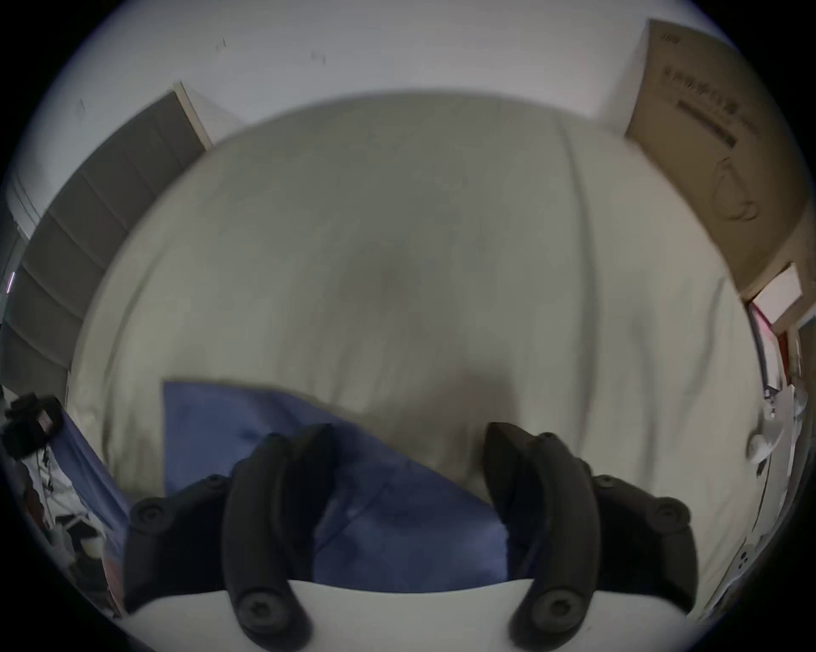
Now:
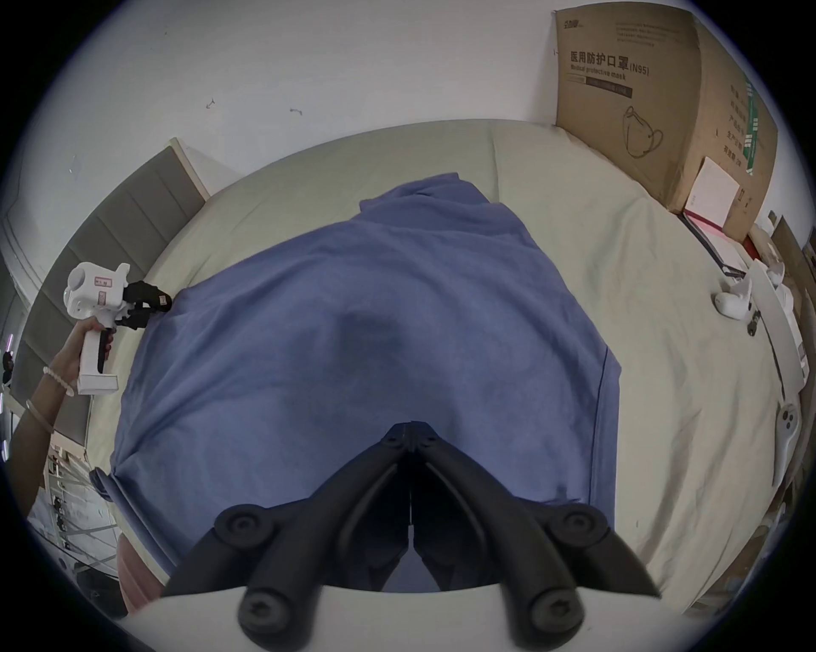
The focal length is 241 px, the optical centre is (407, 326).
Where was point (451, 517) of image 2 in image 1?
on the gripper
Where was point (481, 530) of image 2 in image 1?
on the gripper
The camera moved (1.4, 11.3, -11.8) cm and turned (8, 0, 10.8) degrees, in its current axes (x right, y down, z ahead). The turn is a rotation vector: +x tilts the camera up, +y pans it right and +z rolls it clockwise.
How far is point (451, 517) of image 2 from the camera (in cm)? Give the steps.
In image 1: it moves with the camera, so can't triangulate
Estimated depth ~ 6.1 cm
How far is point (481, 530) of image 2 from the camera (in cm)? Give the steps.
In image 1: it moves with the camera, so can't triangulate
Estimated depth ~ 4.5 cm
